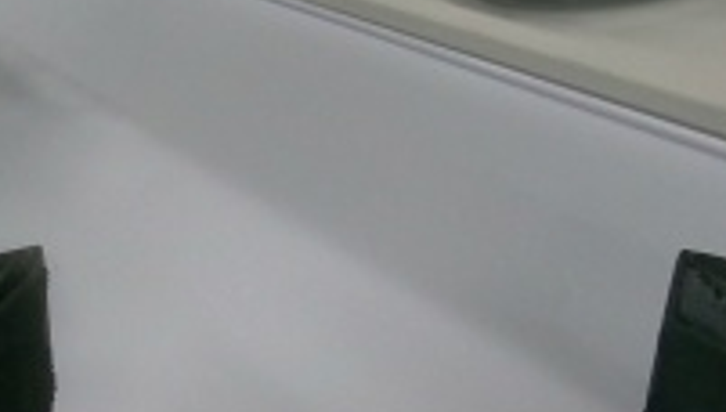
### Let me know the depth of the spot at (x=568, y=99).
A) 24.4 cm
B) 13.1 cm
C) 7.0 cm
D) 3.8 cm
A

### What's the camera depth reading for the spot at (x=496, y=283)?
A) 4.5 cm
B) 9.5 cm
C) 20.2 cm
C

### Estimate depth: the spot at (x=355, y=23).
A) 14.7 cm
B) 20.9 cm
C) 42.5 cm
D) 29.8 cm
D

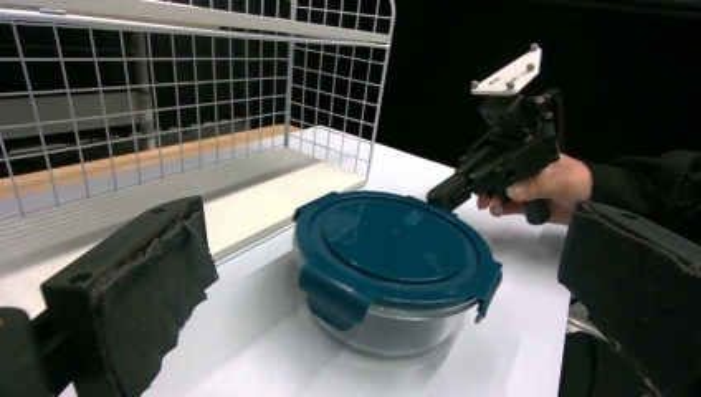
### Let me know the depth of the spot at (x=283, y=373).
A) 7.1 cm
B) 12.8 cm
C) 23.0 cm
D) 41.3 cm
C

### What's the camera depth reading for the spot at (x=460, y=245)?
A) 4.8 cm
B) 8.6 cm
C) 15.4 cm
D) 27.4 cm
D

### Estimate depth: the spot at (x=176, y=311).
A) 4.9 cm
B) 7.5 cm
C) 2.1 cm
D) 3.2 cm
B

